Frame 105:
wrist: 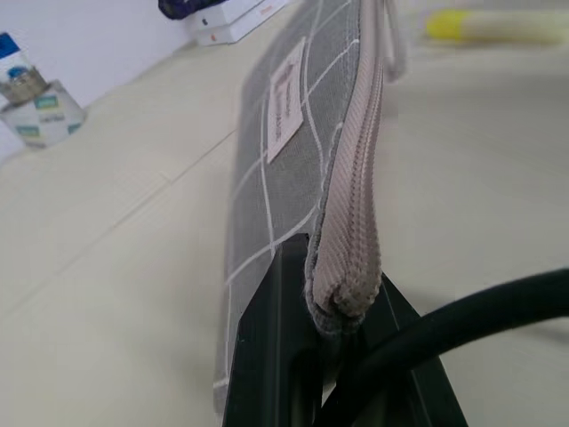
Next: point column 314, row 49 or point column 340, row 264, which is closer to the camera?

point column 340, row 264

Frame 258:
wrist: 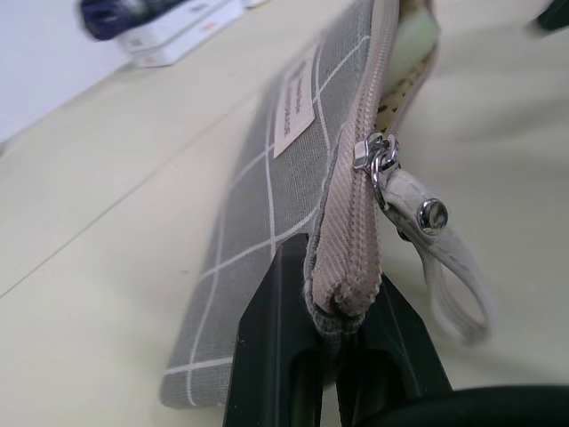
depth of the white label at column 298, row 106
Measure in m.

0.15

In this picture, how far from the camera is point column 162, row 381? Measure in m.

0.13

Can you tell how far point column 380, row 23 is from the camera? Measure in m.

0.11

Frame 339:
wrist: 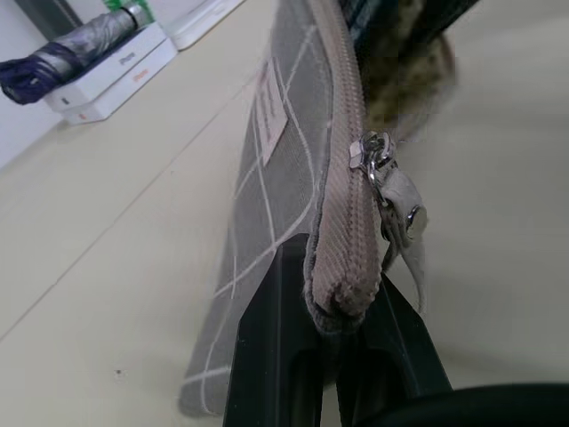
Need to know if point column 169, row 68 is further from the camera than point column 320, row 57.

yes

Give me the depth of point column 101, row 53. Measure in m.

0.50

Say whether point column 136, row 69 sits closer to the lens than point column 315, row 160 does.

no

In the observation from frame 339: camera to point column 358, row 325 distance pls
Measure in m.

0.06

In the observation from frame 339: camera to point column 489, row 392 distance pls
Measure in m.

0.05

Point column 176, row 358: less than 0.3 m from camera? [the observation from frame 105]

yes

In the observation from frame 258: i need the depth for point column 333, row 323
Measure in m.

0.06

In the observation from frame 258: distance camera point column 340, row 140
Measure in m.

0.08

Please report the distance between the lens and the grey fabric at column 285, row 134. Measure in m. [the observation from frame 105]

0.14

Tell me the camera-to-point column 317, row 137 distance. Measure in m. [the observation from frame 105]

0.12

